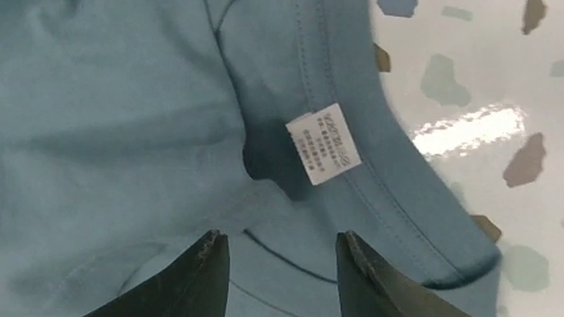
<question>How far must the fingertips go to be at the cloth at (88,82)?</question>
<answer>0.110 m</answer>
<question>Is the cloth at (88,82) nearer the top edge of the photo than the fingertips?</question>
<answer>yes</answer>
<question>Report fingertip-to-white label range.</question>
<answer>0.053 m</answer>
